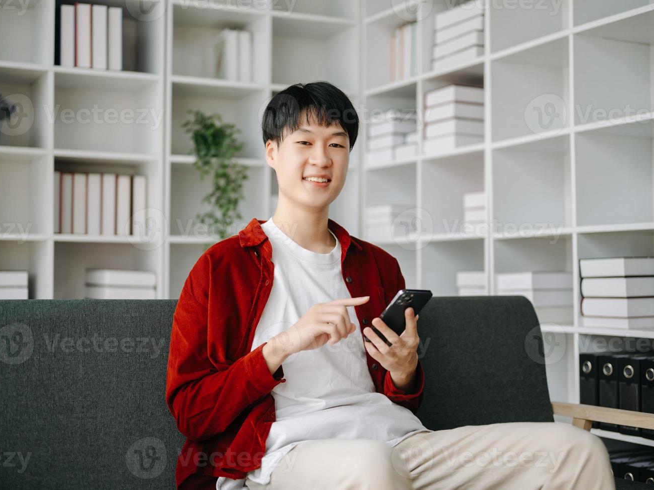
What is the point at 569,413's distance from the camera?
6.71 feet

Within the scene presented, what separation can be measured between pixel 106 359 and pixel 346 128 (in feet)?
2.44

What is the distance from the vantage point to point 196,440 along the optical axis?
1.57m

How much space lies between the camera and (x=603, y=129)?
278 cm

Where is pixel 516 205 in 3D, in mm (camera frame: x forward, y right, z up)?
(3223, 805, 169)

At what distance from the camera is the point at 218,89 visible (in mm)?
3775

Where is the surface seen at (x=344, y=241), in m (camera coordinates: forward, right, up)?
(1.78, 0.04, 0.01)

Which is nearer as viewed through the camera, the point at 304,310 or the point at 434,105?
the point at 304,310

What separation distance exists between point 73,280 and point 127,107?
0.91 m

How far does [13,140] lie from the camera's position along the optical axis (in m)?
3.53

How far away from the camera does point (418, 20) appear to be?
362 cm

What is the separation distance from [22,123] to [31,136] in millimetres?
82

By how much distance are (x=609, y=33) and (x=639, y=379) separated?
1268mm

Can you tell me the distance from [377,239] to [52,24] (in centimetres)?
182

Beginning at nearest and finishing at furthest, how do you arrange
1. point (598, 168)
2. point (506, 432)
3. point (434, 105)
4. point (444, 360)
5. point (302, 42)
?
1. point (506, 432)
2. point (444, 360)
3. point (598, 168)
4. point (434, 105)
5. point (302, 42)

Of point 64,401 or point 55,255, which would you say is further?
point 55,255

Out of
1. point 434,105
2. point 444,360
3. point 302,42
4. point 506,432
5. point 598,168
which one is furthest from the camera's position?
point 302,42

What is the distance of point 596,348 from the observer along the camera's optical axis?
9.32 ft

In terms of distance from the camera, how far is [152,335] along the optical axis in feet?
5.65

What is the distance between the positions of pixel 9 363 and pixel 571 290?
225 centimetres

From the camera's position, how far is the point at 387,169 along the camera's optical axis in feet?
13.2

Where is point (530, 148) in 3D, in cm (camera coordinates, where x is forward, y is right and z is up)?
(321, 86, 41)
